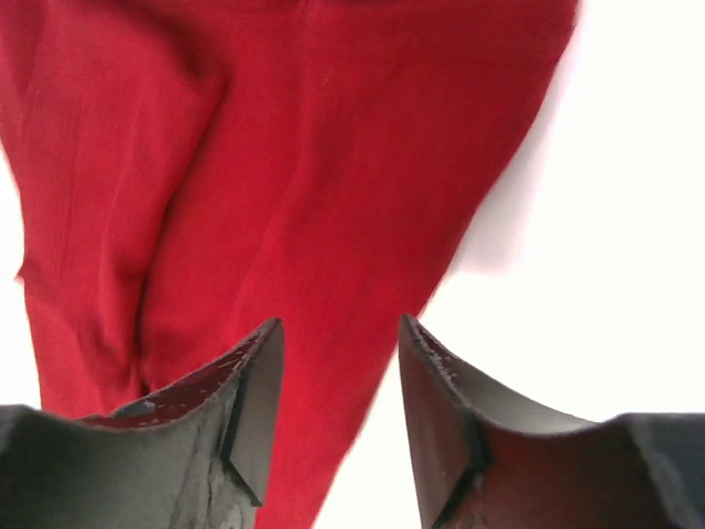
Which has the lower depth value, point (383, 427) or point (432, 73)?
point (432, 73)
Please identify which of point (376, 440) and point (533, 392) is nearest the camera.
point (533, 392)
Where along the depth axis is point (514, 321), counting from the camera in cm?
17.4 centimeters
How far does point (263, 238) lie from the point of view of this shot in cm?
20.4 centimeters
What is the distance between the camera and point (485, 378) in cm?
9.3 centimeters
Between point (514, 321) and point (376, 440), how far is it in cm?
10.0 centimeters
